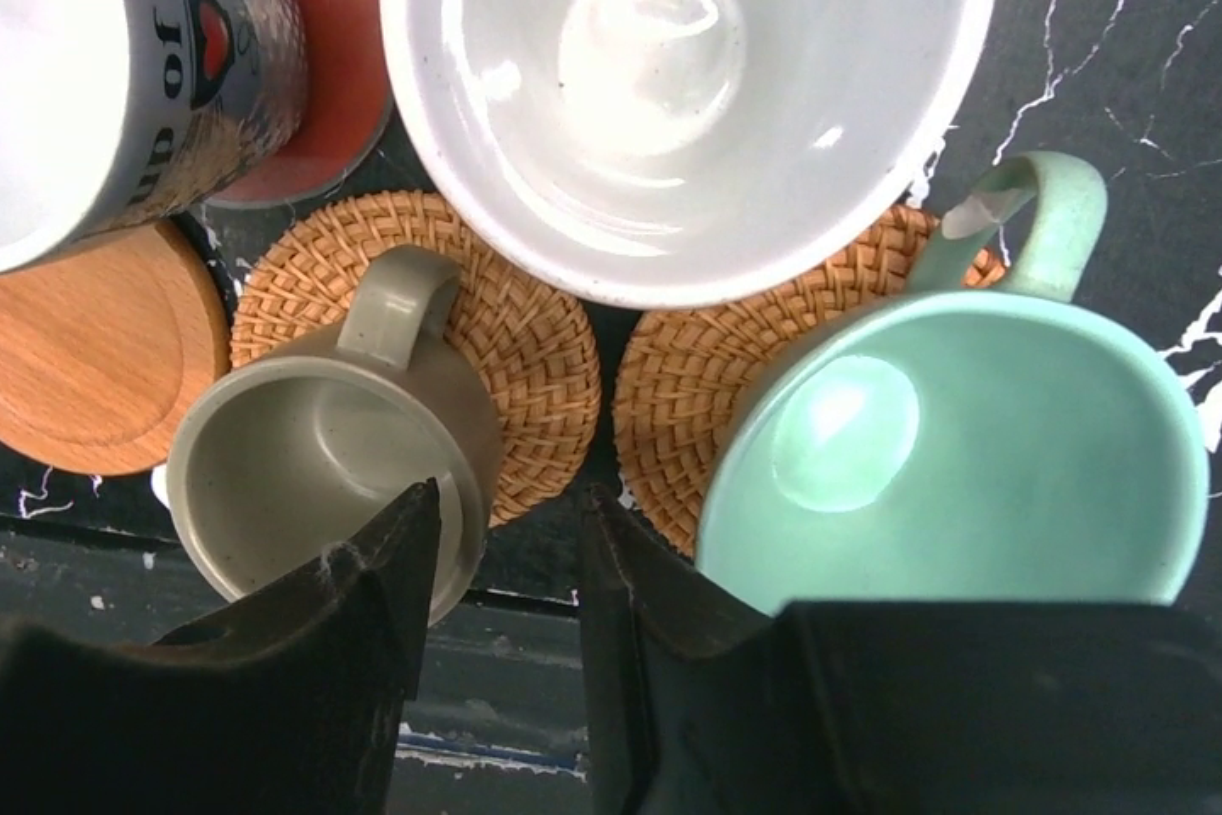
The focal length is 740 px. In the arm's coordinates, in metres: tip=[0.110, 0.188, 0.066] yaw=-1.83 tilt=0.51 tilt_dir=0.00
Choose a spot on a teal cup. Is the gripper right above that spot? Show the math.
Teal cup: pixel (966, 462)
Going straight down, the gripper lands at: (502, 502)
Offset right in the image ≈ 0.104 m
Offset up in the image ≈ -0.002 m
Image right, in the arm's axes = (cos(yaw), sin(yaw)) = (cos(-1.83), sin(-1.83)) = (-0.256, -0.967)
Image up, in the arm's axes = (-sin(yaw), cos(yaw)) = (0.967, -0.256)
Move = offset right × image right + offset up × image up = 0.104 × (-0.256, -0.967) + (-0.002) × (0.967, -0.256) = (-0.029, -0.100) m
Goal = tip + move = (0.110, 0.188) + (-0.029, -0.100) = (0.081, 0.088) m
Distance to move = √((-0.029)² + (-0.100)²) = 0.104 m
Lined up (within 0.02 m)? 0.104 ≥ 0.02, so no
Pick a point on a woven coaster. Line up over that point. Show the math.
Woven coaster: pixel (521, 335)
Going straight down, the gripper lands at: (502, 502)
Offset right in the image ≈ -0.004 m
Offset up in the image ≈ 0.022 m
Image right, in the arm's axes = (cos(yaw), sin(yaw)) = (cos(-1.83), sin(-1.83)) = (-0.256, -0.967)
Image up, in the arm's axes = (-sin(yaw), cos(yaw)) = (0.967, -0.256)
Move = offset right × image right + offset up × image up = -0.004 × (-0.256, -0.967) + 0.022 × (0.967, -0.256) = (0.022, -0.002) m
Goal = tip + move = (0.110, 0.188) + (0.022, -0.002) = (0.132, 0.186) m
Distance to move = √(0.022² + (-0.002)²) = 0.022 m
Lined up before the move (within 0.02 m)? 0.022 ≥ 0.02, so no
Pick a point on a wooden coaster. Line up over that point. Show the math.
Wooden coaster: pixel (72, 347)
Going straight down, the gripper lands at: (502, 502)
Offset right in the image ≈ -0.128 m
Offset up in the image ≈ 0.015 m
Image right, in the arm's axes = (cos(yaw), sin(yaw)) = (cos(-1.83), sin(-1.83)) = (-0.256, -0.967)
Image up, in the arm's axes = (-sin(yaw), cos(yaw)) = (0.967, -0.256)
Move = offset right × image right + offset up × image up = -0.128 × (-0.256, -0.967) + 0.015 × (0.967, -0.256) = (0.047, 0.120) m
Goal = tip + move = (0.110, 0.188) + (0.047, 0.120) = (0.157, 0.308) m
Distance to move = √(0.047² + 0.120²) = 0.129 m
Lined up before the move (within 0.02 m)? 0.129 ≥ 0.02, so no
